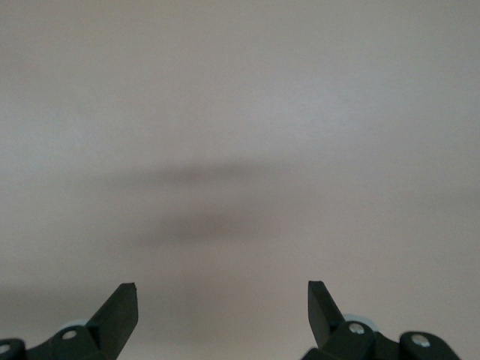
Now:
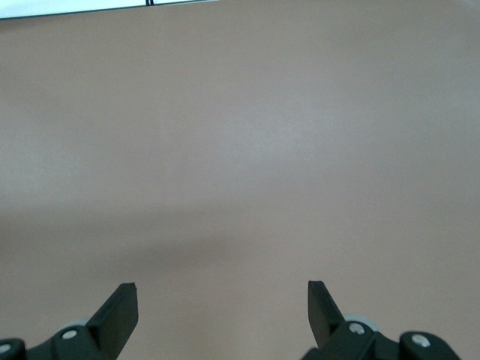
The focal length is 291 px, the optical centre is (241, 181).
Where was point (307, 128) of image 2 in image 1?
[370, 116]
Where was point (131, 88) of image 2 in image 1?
[127, 54]
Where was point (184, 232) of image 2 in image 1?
[193, 249]
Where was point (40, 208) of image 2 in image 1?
[19, 208]
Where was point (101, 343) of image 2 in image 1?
on the gripper
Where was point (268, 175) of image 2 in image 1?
[309, 181]
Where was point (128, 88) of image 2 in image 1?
[124, 55]
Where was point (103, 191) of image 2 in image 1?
[93, 191]
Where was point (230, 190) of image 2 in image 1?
[256, 198]
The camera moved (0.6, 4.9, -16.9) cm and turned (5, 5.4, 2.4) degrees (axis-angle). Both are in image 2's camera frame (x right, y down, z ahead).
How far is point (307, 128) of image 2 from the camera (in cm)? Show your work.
In image 1: (370, 116)
Lens distortion: small
With the camera's turn undone = (370, 116) rotated by (-5, -5.4, -2.4) degrees = (335, 140)
Disparity in x = 335 - 307 = 28 px
Pixels from centre = 335 - 241 = 94 px
Depth = (focal length × move right - pixels from centre × move ahead) / disparity = (291 × 0.6 - 94 × (-16.9)) / 28 = (174.6 - (-1588.6)) / 28 = 1763.2 / 28 = 63.0 cm
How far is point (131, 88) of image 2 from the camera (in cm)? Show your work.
In image 1: (127, 54)
Lens distortion: small
With the camera's turn undone = (127, 54) rotated by (-5, -5.4, -2.4) degrees = (94, 84)
Disparity in x = 94 - 131 = -37 px
Pixels from centre = 94 - 241 = -147 px
Depth = (focal length × move right - pixels from centre × move ahead) / disparity = (291 × 0.6 - (-147) × (-16.9)) / (-37) = (174.6 - 2484.3) / (-37) = -2309.7 / (-37) = 62.4 cm
